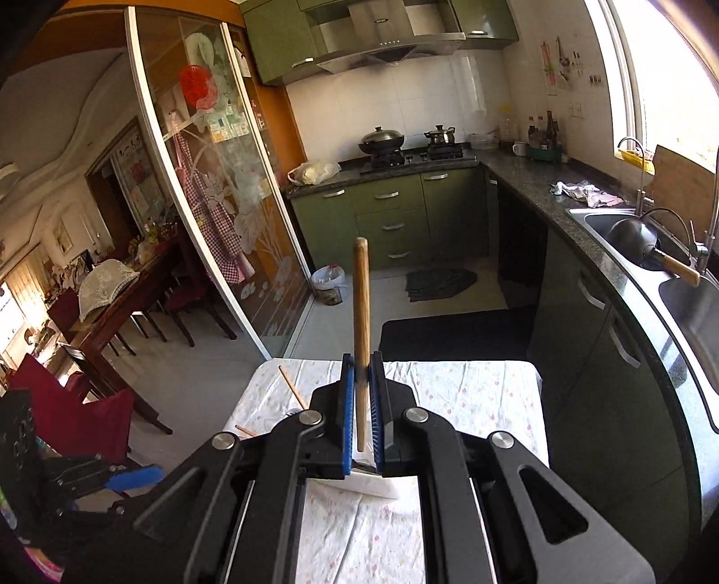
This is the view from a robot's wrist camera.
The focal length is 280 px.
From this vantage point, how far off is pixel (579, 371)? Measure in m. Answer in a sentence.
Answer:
I'd estimate 0.589 metres.
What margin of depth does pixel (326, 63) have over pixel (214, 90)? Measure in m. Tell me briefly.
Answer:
0.262 metres more distance.
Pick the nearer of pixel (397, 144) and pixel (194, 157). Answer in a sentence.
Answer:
That's pixel (194, 157).
